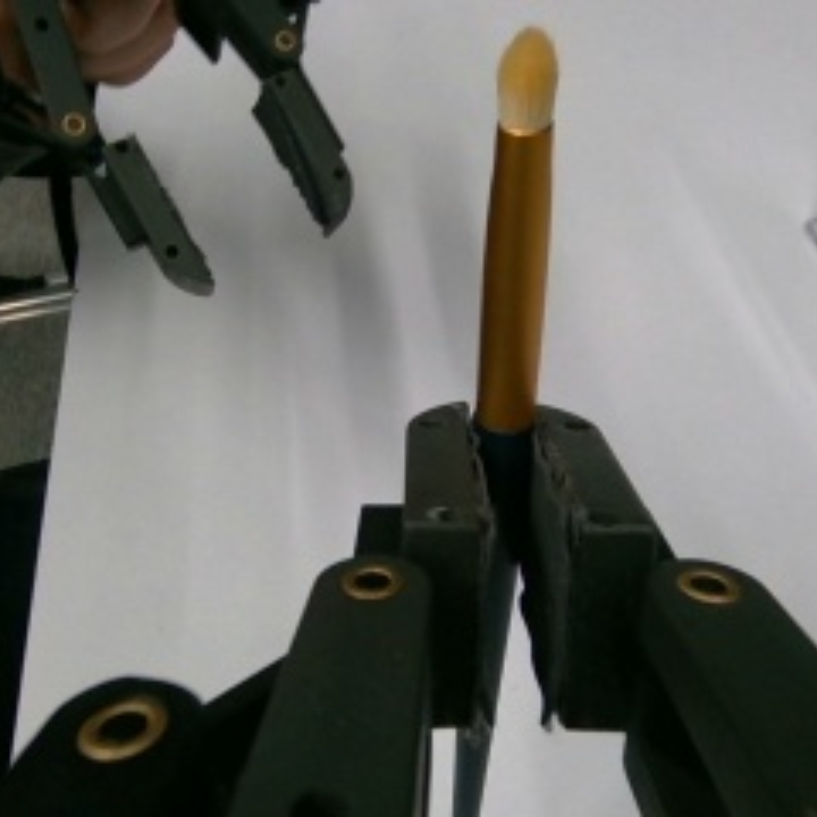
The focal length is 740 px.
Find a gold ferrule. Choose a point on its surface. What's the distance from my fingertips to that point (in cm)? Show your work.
Where the fingertips would meet: pixel (479, 452), depth ≈ 11.2 cm
Gold ferrule: pixel (519, 209), depth ≈ 8.2 cm
Ahead = object depth - fingertip depth = 8.2 - 11.2 = -3.0 cm
Right of the fingertips ≈ 0.2 cm
Down from the fingertips ≈ -2.9 cm
Total distance = sqrt(ahead^2 + right^2 + down^2) = sqrt((-3.0)^2 + 0.2^2 + (-2.9)^2) = 4.2 cm
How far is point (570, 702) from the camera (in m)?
0.078
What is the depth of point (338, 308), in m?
0.308
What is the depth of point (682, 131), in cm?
34.4
